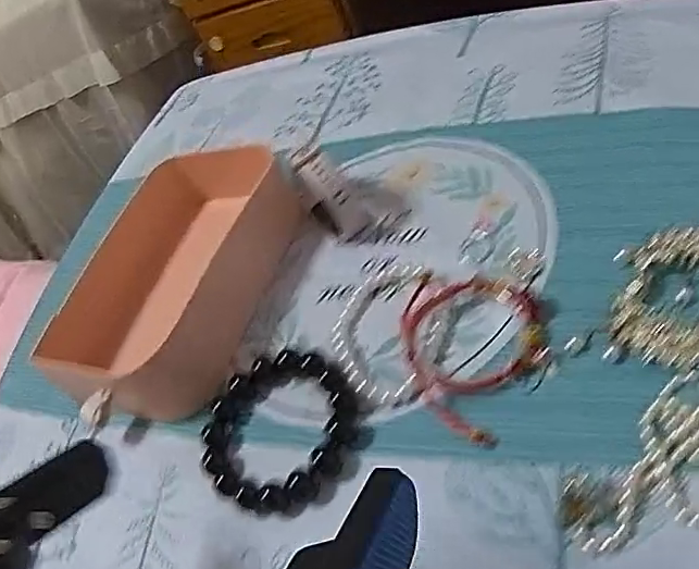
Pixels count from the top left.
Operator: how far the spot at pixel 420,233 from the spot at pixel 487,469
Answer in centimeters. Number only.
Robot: 15.0
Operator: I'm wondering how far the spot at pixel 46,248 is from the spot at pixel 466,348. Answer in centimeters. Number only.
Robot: 176.0
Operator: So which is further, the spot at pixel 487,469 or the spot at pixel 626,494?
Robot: spot at pixel 487,469
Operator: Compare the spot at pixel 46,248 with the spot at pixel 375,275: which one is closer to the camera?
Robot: spot at pixel 375,275
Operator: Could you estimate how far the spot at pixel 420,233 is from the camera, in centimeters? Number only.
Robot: 36.9
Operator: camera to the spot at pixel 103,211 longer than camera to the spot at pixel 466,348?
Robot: Yes
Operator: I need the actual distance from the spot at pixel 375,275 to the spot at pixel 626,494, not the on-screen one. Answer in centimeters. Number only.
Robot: 18.5
